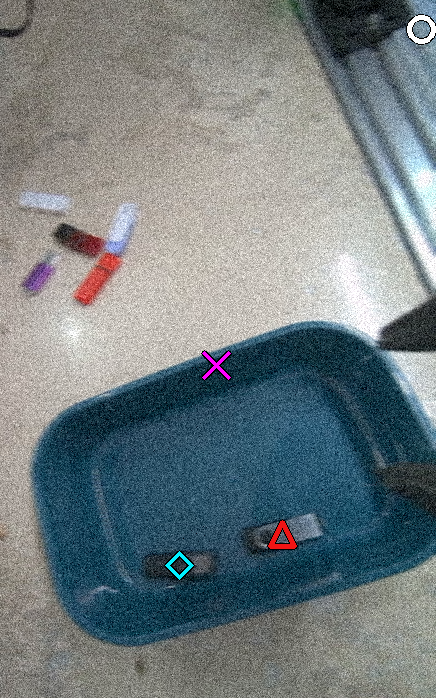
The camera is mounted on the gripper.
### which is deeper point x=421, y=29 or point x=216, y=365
point x=421, y=29

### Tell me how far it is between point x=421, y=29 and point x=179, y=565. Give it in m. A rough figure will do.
0.55 meters

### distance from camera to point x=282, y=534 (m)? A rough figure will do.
0.25 meters

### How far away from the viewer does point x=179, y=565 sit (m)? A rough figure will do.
0.25 meters

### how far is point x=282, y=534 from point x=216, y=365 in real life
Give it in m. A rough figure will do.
0.13 meters

